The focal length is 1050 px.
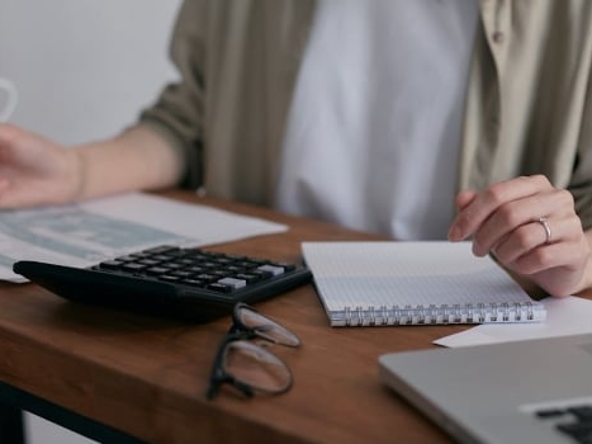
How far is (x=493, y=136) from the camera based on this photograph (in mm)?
1132

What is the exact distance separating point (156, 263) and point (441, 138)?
0.49 metres

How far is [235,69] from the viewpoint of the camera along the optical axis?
1.38m

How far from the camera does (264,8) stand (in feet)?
4.45

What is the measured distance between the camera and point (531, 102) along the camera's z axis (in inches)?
44.7

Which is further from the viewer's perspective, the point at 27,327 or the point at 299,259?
the point at 299,259

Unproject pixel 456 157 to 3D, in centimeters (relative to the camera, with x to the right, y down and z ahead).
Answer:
(18, -7, 118)

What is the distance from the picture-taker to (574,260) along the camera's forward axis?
778 mm

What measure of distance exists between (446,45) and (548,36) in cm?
12

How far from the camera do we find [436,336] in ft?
2.40

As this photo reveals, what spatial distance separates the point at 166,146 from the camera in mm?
1342

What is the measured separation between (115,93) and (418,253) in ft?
4.23

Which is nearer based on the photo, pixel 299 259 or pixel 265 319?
pixel 265 319

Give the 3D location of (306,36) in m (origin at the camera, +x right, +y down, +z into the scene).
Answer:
(0.01, -0.23, 1.29)

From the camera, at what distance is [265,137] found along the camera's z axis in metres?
1.38

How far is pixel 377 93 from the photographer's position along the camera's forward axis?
49.5 inches

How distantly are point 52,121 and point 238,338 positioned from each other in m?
1.44

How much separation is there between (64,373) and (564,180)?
0.60 metres

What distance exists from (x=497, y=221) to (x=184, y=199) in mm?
574

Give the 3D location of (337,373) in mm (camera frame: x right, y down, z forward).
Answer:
(26, 96, 664)

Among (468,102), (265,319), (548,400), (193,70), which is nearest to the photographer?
(548,400)

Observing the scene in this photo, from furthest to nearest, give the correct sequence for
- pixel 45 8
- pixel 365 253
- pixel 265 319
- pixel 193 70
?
pixel 45 8
pixel 193 70
pixel 365 253
pixel 265 319

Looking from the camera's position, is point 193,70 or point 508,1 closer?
point 508,1
